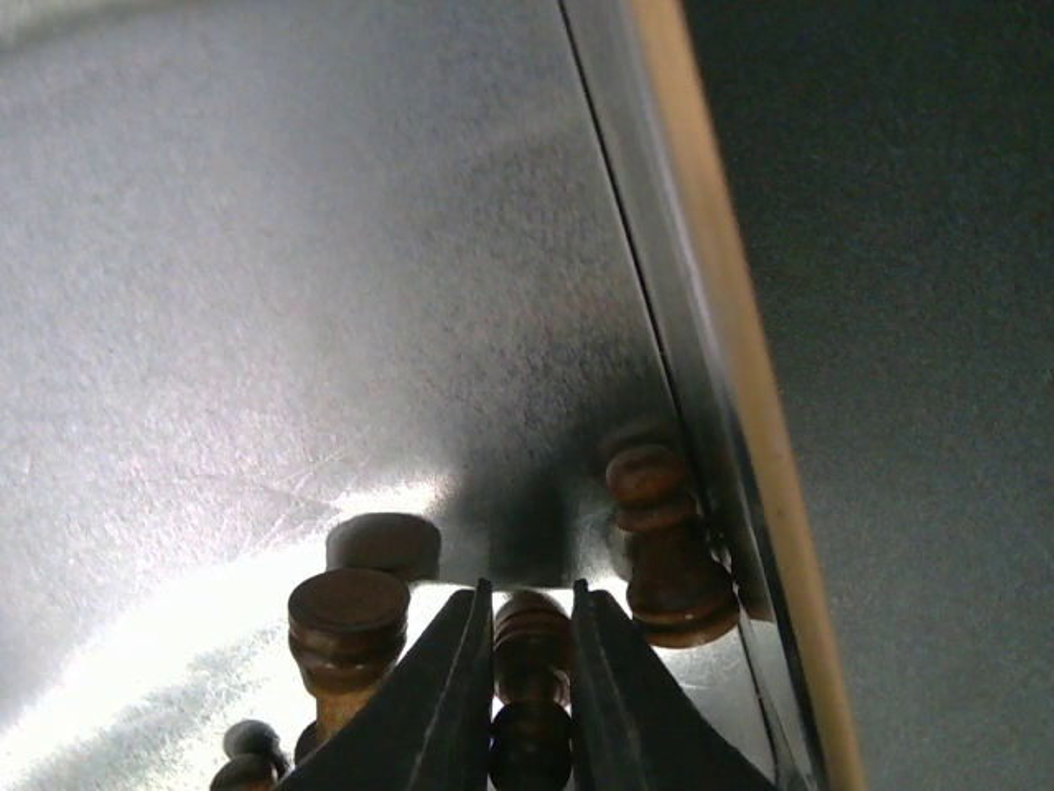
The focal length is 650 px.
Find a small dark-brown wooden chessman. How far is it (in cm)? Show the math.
Pixel: (682, 600)
Endpoints: (632, 448), (697, 643)
Size in the image = √((697 - 632)² + (643 - 448)²) = 206 px
Actual size ≈ 2.9 cm
Distance from the camera = focal length × actual size / size in the image = 650 × 2.9 / 206 = 9.2 cm
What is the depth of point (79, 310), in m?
0.096
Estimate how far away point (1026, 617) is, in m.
0.109
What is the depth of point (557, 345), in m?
0.095
